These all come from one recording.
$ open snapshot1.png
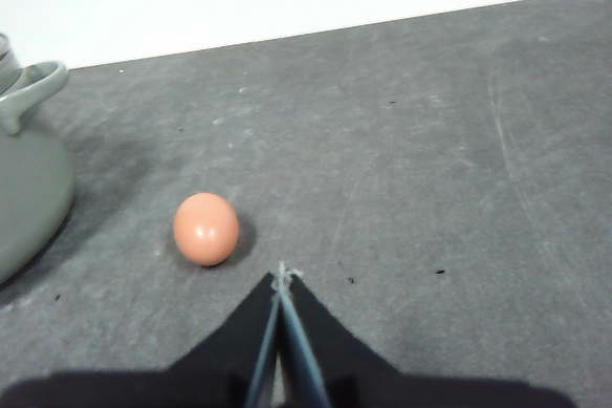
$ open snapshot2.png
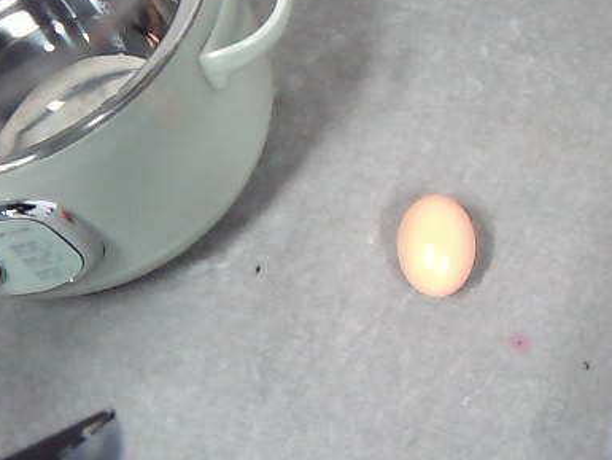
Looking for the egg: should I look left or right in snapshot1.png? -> Left
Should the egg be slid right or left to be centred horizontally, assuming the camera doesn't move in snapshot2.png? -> Left
